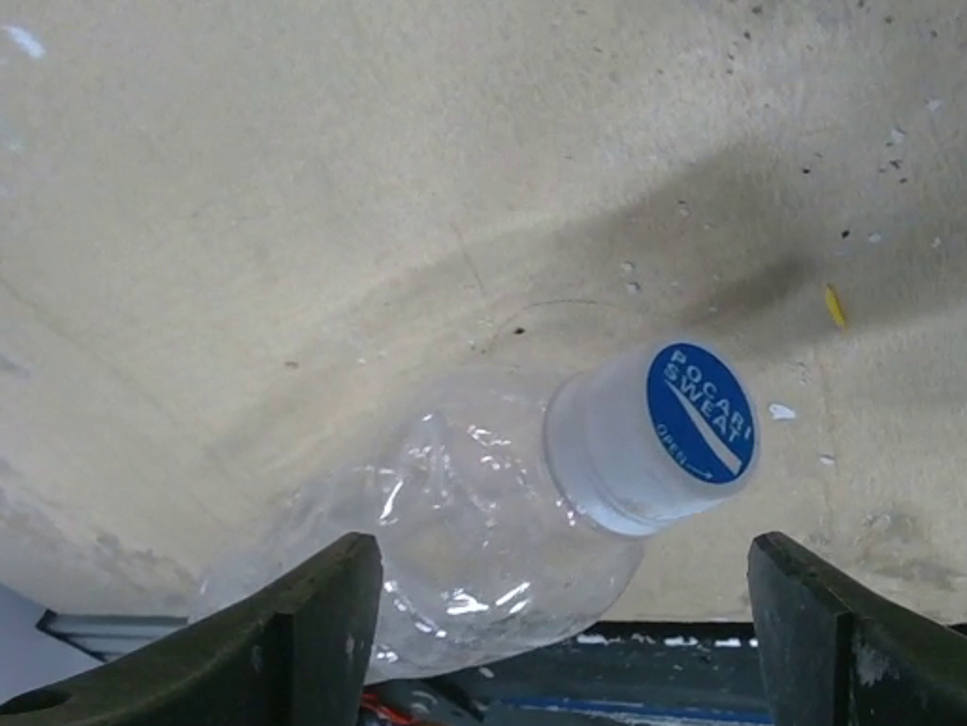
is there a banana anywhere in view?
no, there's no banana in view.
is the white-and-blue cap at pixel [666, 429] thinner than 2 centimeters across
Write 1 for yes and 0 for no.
0
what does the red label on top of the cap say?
the label is blue, and it says pocari sweat.
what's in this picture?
a clear plastic bottle with a white cap and a blue pocari sweat label on top lies on a dirty beige surface, with dark gripper fingers at the bottom of the view.
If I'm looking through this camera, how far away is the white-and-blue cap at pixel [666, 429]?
12.6 centimeters.
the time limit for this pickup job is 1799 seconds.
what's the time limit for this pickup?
the time limit is 1799 seconds.
